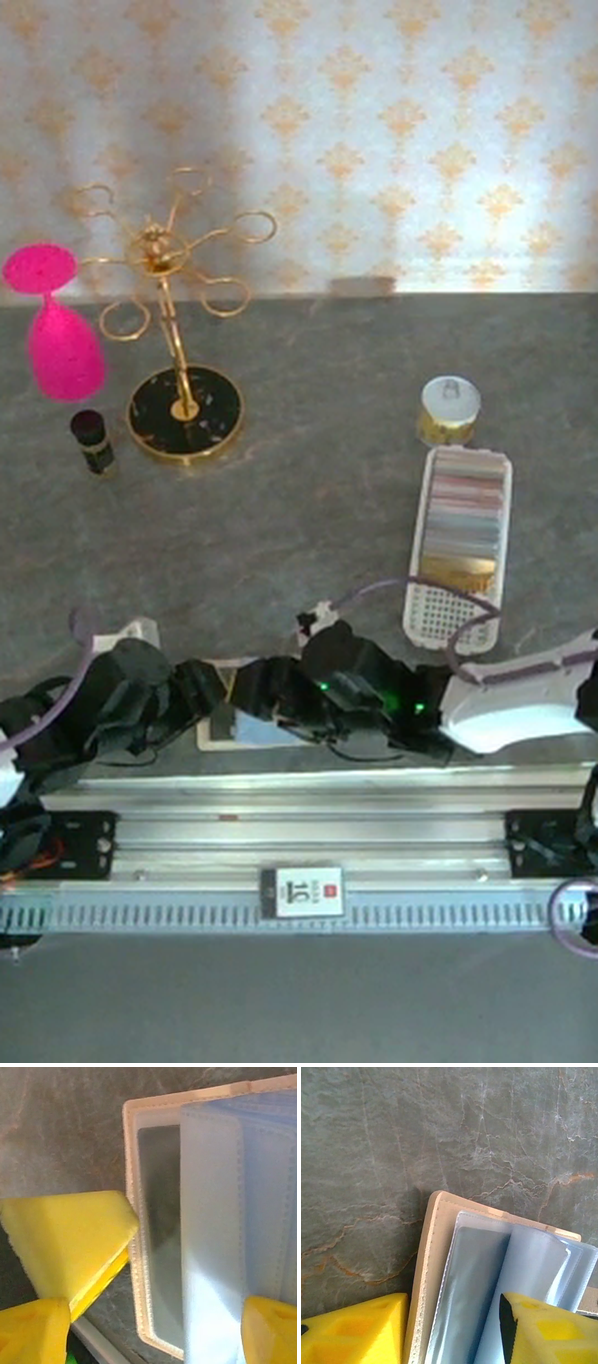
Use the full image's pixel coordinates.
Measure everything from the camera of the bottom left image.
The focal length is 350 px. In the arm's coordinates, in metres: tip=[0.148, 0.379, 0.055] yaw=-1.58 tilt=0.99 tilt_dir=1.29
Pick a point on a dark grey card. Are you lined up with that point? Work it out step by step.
Dark grey card: at (159, 1220)
Going straight down, the gripper lands at: (201, 1294)
Gap right in the picture: about -0.041 m
Gap up in the picture: about 0.009 m
Picture right, in the arm's axes = (cos(yaw), sin(yaw)) = (cos(-1.58), sin(-1.58)) = (-0.009, -1.000)
Picture up, in the arm's axes = (-sin(yaw), cos(yaw)) = (1.000, -0.009)
Move = gap right * picture right + gap up * picture up = -0.041 * (-0.009, -1.000) + 0.009 * (1.000, -0.009) = (0.009, 0.041) m
Target = tip + move = (0.148, 0.379) + (0.009, 0.041) = (0.157, 0.420) m
Length of the move = sqrt(0.009^2 + 0.041^2) = 0.042 m
Lined up (within 0.02 m)? 0.042 >= 0.02, so no
